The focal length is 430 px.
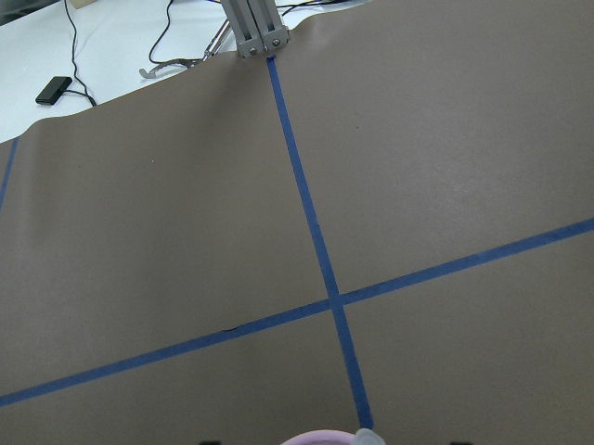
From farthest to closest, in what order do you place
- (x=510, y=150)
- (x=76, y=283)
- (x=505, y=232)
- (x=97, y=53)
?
(x=97, y=53) → (x=76, y=283) → (x=510, y=150) → (x=505, y=232)

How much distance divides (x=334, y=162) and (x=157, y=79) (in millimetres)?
512

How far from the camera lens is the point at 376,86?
486 mm

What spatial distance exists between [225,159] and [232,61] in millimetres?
173

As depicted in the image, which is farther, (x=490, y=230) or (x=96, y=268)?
(x=96, y=268)

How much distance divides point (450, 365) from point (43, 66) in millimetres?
1036

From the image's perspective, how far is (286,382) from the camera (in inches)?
13.54

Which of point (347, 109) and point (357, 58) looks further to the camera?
point (357, 58)

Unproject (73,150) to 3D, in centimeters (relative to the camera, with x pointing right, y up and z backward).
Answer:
(-30.5, 9.6, -58.3)

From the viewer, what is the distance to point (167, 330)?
398 mm

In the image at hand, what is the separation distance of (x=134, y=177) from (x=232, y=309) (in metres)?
0.232

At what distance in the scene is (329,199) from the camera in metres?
0.424

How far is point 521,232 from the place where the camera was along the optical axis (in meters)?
0.354

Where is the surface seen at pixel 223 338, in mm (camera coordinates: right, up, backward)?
(-65, -104, -378)

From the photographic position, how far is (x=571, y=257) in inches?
13.10

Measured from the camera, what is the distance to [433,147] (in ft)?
1.382

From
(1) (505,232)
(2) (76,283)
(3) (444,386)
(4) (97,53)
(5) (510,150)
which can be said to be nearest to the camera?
(3) (444,386)

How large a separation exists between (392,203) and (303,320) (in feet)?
0.448

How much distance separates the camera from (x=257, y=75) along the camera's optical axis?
21.85 inches

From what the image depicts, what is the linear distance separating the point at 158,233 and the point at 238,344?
0.165m

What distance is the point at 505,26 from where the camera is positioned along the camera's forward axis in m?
0.479

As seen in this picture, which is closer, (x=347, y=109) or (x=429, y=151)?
(x=429, y=151)

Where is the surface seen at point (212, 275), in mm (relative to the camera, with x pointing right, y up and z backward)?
(-83, -54, -416)
